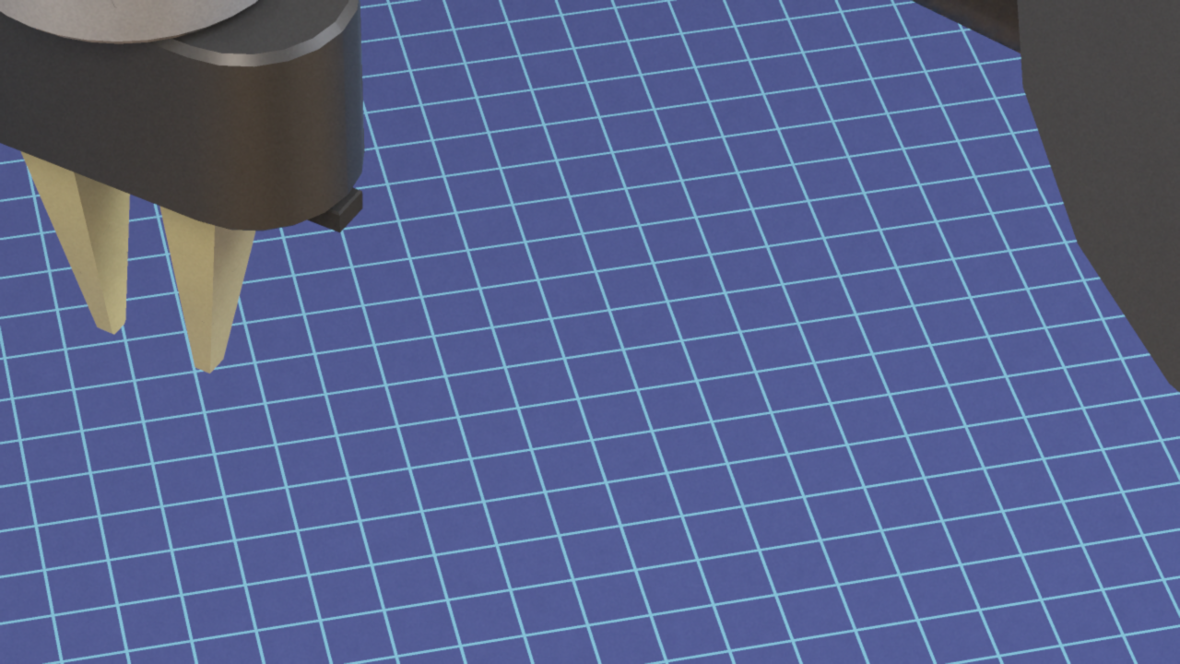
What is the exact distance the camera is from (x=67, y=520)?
6.824 feet

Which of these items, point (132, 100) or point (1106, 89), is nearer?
point (1106, 89)

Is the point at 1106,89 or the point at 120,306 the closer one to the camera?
the point at 1106,89

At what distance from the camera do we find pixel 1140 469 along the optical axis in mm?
2115

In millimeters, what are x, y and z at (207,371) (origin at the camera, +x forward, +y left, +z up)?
(952, 89, -9)

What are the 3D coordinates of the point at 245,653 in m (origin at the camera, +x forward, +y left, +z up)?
(2.013, 0.170, -0.158)

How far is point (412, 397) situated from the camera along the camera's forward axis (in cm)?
215.1

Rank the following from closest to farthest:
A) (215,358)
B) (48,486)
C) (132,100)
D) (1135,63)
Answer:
1. (1135,63)
2. (132,100)
3. (215,358)
4. (48,486)

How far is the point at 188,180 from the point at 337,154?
0.107 feet

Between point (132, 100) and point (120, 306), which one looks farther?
point (120, 306)

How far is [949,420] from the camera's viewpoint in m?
2.14

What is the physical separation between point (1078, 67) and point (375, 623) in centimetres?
154.7

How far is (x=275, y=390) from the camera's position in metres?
2.15

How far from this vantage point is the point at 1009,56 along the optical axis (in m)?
2.37

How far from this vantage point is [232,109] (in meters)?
0.86

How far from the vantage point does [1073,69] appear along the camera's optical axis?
50.1 cm

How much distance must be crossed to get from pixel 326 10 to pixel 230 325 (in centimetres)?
11.0

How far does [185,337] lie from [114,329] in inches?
48.24

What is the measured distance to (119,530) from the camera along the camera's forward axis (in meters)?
2.08

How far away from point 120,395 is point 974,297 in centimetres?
46.3

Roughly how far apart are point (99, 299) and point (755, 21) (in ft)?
4.80

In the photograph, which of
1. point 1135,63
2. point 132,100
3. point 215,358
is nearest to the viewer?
point 1135,63

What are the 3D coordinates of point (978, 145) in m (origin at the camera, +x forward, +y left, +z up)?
(2.309, -0.220, 0.106)
